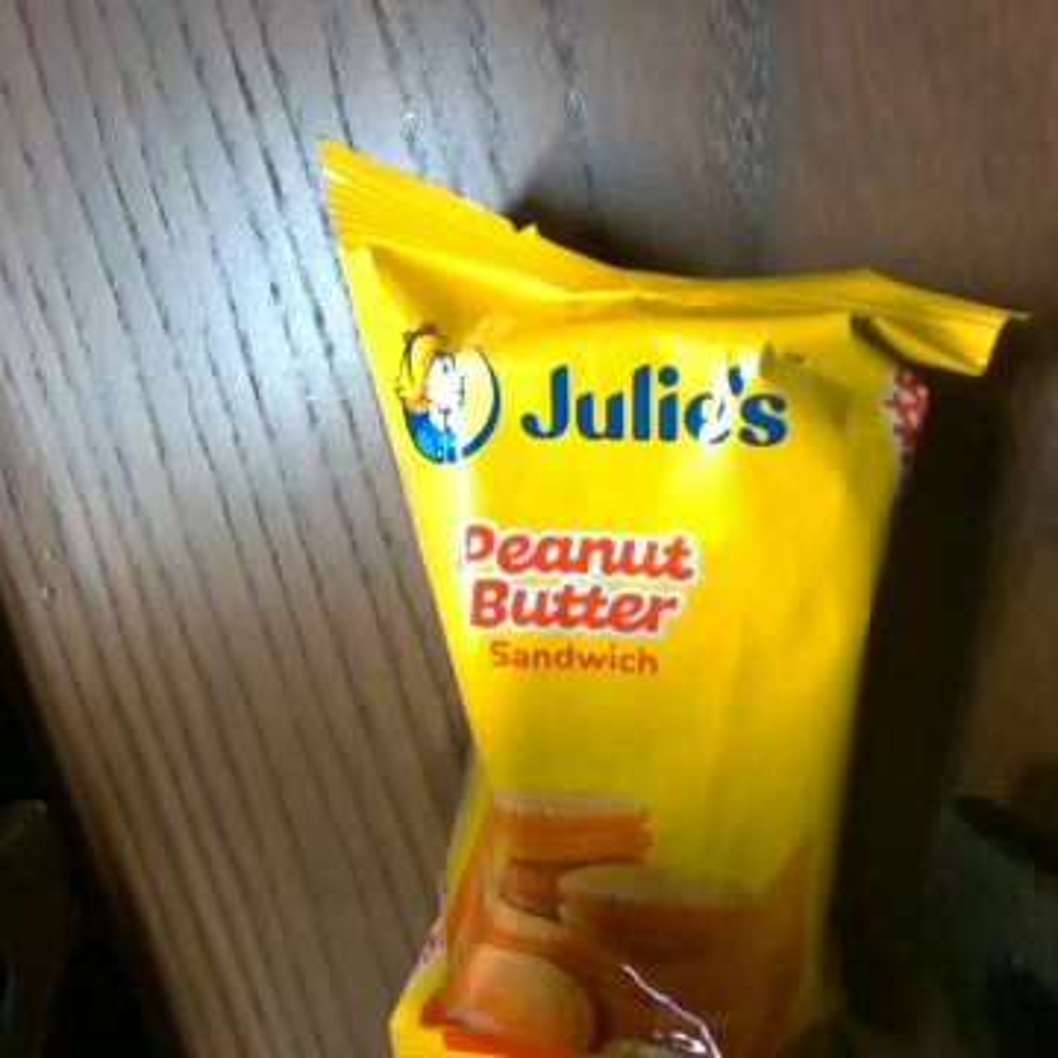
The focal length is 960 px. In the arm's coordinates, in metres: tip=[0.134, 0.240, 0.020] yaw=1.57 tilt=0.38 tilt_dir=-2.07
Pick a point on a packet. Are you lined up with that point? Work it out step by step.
Packet: pixel (653, 424)
Where the gripper would land: (491, 860)
Offset right in the picture ≈ 0.013 m
Offset up in the picture ≈ 0.045 m
Picture right, in the arm's axes = (cos(yaw), sin(yaw)) = (cos(1.57), sin(1.57)) = (0.001, 1.000)
Picture up, in the arm's axes = (-sin(yaw), cos(yaw)) = (-1.000, 0.001)
Move = offset right * picture right + offset up * picture up = 0.013 * (0.001, 1.000) + 0.045 * (-1.000, 0.001) = (-0.045, 0.013) m
Target = tip + move = (0.134, 0.240) + (-0.045, 0.013) = (0.089, 0.253) m
Distance to move = sqrt((-0.045)^2 + 0.013^2) = 0.047 m
Lined up (within 0.02 m)? 0.047 >= 0.02, so no
